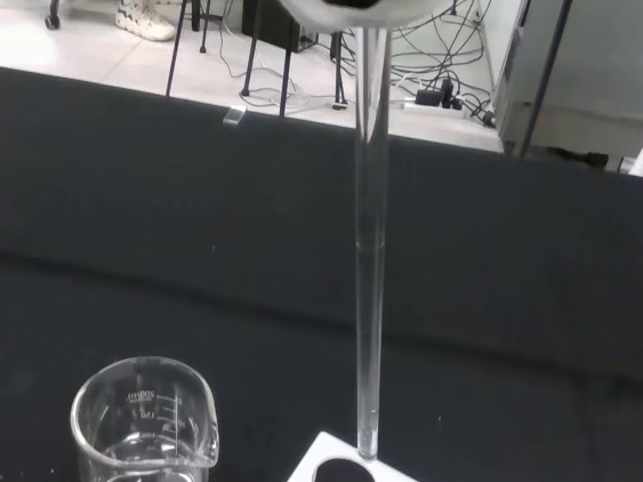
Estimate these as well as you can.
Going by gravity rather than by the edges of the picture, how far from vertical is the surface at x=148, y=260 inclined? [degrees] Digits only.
90
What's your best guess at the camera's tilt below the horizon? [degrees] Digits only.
36
